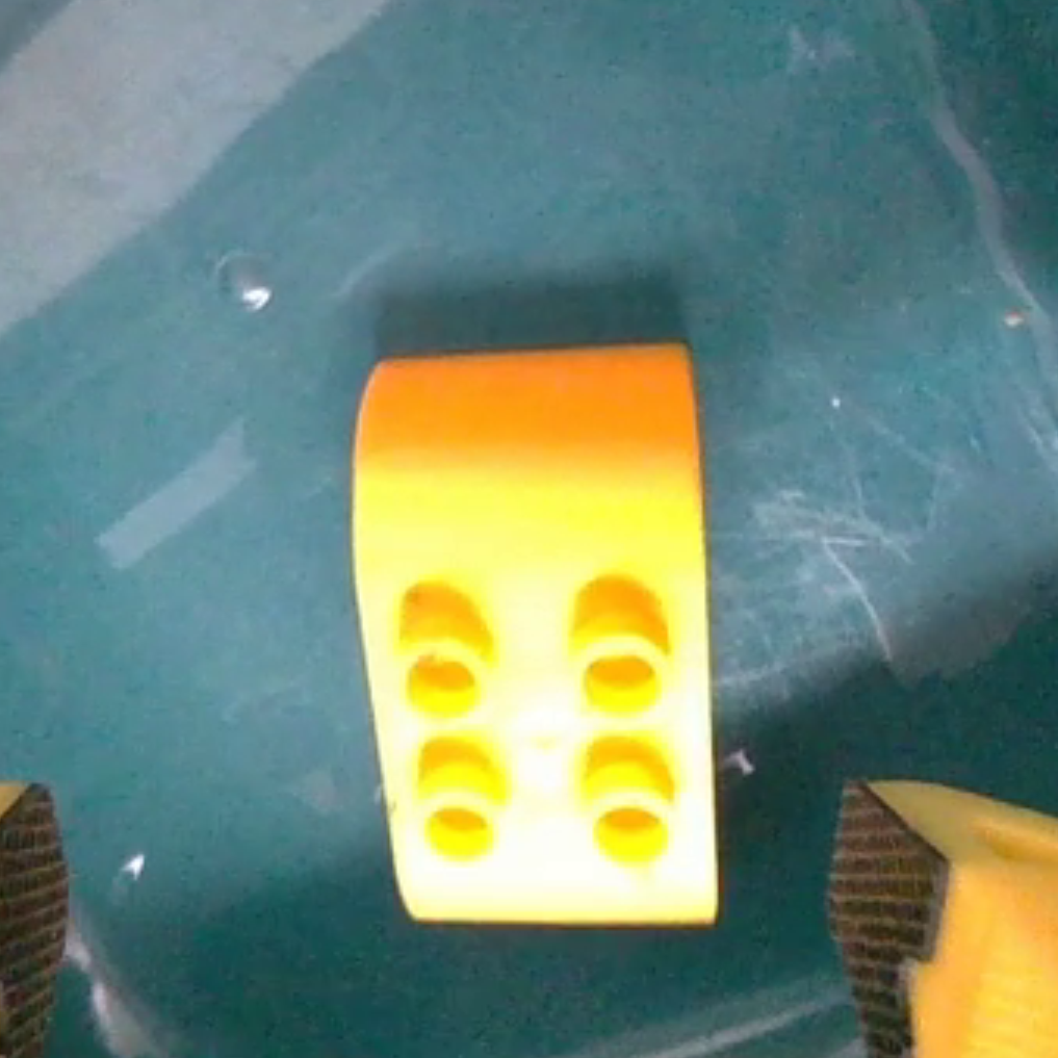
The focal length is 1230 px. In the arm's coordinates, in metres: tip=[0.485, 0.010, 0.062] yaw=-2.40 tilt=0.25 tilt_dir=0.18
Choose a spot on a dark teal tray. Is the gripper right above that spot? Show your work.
Dark teal tray: at (1006, 26)
Spot straight below the gripper: (498, 695)
Offset right in the picture ≈ 0.038 m
Offset up in the picture ≈ 0.060 m
Picture right, in the arm's axes = (cos(yaw), sin(yaw)) = (cos(-2.40), sin(-2.40)) = (-0.737, -0.675)
Picture up, in the arm's axes = (-sin(yaw), cos(yaw)) = (0.675, -0.737)
Move = offset right × picture right + offset up × picture up = 0.038 × (-0.737, -0.675) + 0.060 × (0.675, -0.737) = (0.012, -0.070) m
New position = tip + move = (0.485, 0.010) + (0.012, -0.070) = (0.497, -0.060) m
Distance to move = √(0.012² + (-0.070)²) = 0.071 m
Lined up (within 0.02 m)? 0.071 ≥ 0.02, so no
